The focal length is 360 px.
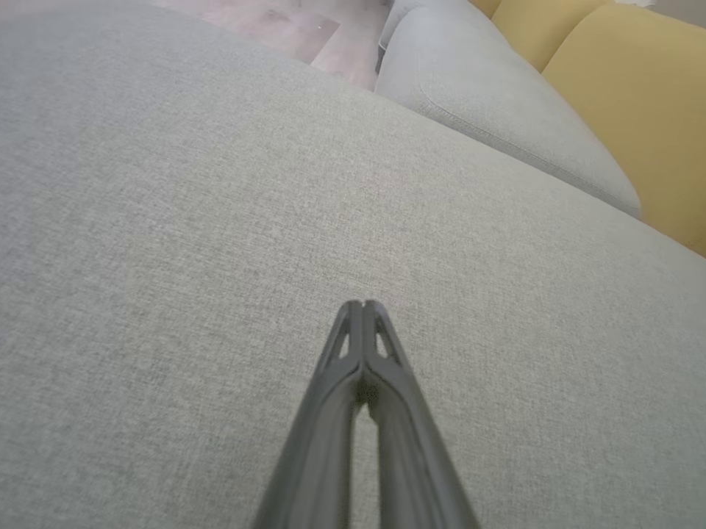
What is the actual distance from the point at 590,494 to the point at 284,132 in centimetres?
28.9

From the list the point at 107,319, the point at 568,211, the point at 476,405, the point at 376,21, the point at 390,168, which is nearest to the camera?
the point at 107,319

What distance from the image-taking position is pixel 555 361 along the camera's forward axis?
21.0 centimetres

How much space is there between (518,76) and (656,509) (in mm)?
1008

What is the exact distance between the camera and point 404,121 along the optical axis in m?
0.376

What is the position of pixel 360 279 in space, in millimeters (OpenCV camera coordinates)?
(4, 8, 198)

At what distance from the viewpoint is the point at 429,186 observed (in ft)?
0.942

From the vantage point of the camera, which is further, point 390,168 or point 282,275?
point 390,168

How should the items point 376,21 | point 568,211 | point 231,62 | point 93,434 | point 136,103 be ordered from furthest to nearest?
point 376,21 → point 568,211 → point 231,62 → point 136,103 → point 93,434

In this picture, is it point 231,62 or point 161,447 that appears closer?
point 161,447

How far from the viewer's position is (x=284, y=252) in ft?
0.628

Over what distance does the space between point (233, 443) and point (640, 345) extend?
11.09 inches

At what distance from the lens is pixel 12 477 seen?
0.108 metres

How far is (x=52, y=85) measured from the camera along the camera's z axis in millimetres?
221

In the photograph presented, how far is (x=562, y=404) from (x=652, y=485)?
0.068m

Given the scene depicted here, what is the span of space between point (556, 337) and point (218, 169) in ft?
0.764

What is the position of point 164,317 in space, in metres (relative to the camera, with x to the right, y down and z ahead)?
(-0.079, 0.022, 0.151)

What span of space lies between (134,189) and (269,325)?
10.1cm

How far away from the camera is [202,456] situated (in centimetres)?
12.8

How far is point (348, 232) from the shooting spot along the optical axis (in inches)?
8.56

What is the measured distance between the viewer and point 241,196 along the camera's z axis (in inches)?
8.14

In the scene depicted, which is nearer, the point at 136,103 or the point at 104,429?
the point at 104,429

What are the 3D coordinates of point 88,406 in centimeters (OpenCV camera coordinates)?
(-9.4, 5.1, 12.5)
